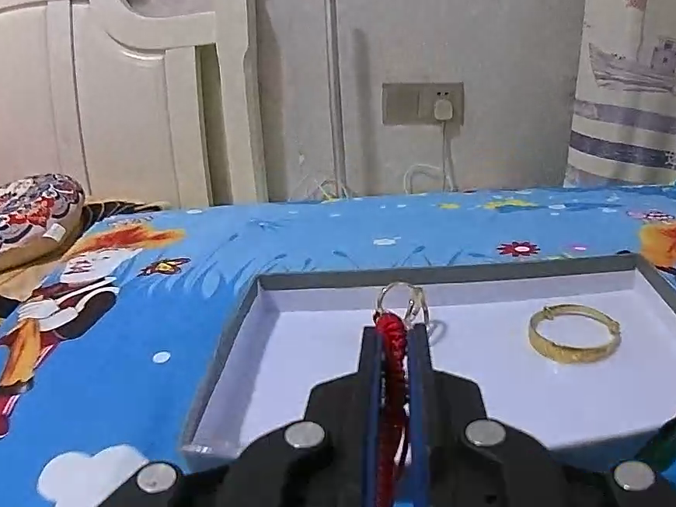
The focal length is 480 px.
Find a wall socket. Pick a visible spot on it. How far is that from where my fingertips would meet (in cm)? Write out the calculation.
Where the fingertips would meet: pixel (394, 349), depth ≈ 13.1 cm
Wall socket: pixel (403, 103), depth ≈ 101.2 cm
Ahead = object depth − fingertip depth = 101.2 − 13.1 = 88.1 cm
Right of the fingertips ≈ 1.8 cm
Down from the fingertips ≈ -29.3 cm
Distance = √(ahead² + right² + down²) = √(88.1² + 1.8² + (-29.3)²) = 92.9 cm
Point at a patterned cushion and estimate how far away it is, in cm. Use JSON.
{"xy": [6, 226], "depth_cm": 59.2}
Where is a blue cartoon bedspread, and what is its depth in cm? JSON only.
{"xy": [79, 391], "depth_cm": 24.9}
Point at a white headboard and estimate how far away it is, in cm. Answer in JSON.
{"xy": [32, 61], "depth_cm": 86.0}
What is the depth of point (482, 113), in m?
1.030
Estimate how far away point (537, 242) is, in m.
0.449
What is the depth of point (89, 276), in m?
0.382
